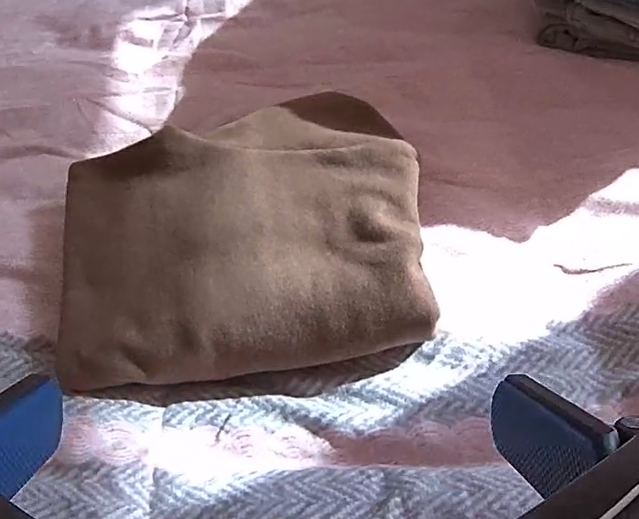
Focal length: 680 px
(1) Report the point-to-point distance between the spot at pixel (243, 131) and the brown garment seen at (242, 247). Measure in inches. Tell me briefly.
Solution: Close to 4.1 inches.
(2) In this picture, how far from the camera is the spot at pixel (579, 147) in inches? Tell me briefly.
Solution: I'd estimate 19.9 inches.
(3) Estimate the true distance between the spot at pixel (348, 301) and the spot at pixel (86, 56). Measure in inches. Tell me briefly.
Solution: approx 15.0 inches
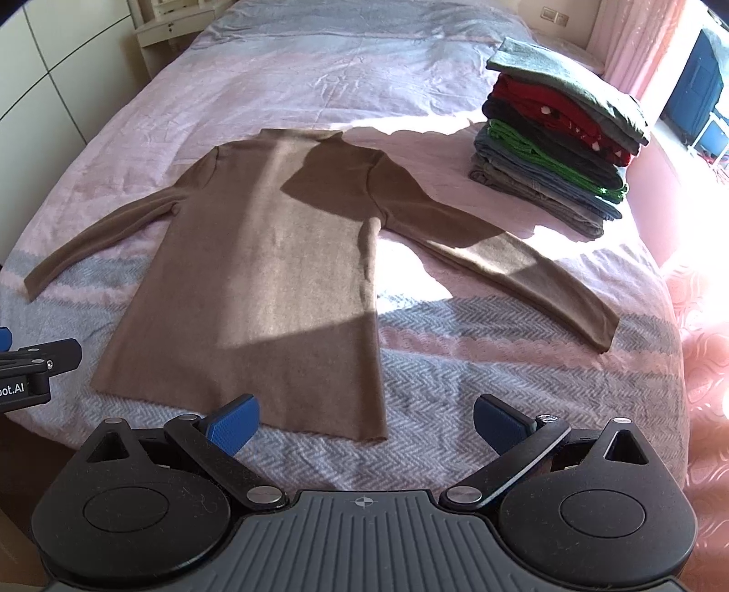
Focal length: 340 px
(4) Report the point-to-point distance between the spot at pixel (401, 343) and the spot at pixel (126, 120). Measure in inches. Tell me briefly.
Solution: Close to 39.2 inches.
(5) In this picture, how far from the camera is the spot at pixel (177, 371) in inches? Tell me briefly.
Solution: I'd estimate 14.4 inches.
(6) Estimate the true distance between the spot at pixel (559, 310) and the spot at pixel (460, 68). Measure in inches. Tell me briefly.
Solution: approx 32.4 inches
